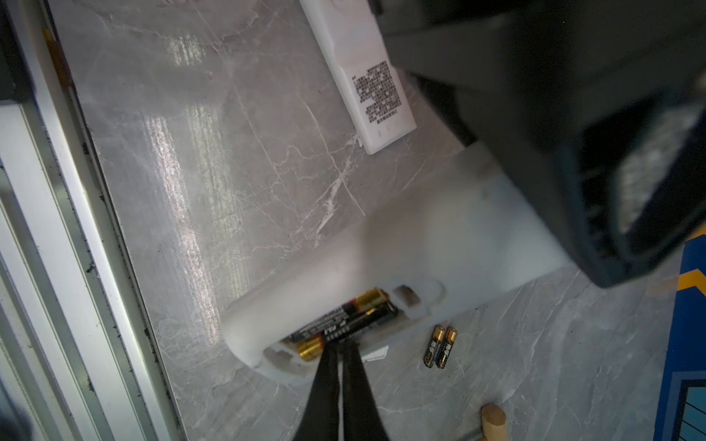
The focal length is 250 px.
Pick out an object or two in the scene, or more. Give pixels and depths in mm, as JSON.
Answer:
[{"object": "remote control", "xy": [439, 236], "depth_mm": 67}]

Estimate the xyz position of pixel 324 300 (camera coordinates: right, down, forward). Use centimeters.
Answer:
(-0.7, 2.6, 8.0)

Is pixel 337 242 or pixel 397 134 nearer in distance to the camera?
pixel 337 242

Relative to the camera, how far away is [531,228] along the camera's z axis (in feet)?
0.221

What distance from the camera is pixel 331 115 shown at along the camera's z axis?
0.212 m

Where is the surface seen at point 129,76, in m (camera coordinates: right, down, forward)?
(-0.151, -0.090, 0.173)

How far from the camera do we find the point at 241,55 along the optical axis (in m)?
0.188

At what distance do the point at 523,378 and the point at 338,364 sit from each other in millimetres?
382

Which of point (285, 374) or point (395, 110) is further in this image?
point (395, 110)

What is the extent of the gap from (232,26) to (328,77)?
0.078m

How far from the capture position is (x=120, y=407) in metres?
0.209

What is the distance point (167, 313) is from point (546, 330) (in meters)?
0.439

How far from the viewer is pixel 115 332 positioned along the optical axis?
0.199 m

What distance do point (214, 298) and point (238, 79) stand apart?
6.64 inches

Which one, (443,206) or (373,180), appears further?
(373,180)

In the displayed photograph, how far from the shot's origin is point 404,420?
290 millimetres

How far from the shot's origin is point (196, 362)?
0.217m

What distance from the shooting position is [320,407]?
0.064 metres
